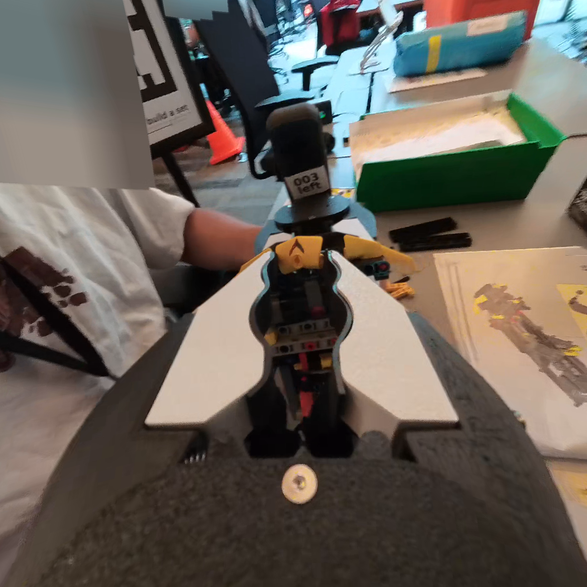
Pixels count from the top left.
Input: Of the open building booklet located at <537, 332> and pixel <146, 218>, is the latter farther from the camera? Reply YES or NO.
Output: YES
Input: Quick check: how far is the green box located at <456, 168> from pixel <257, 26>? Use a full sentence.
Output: The actual distance between the green box located at <456, 168> and pixel <257, 26> is close to 3396 mm.
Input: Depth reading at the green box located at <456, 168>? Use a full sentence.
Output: In this image, the depth of the green box located at <456, 168> is roughly 432 mm.
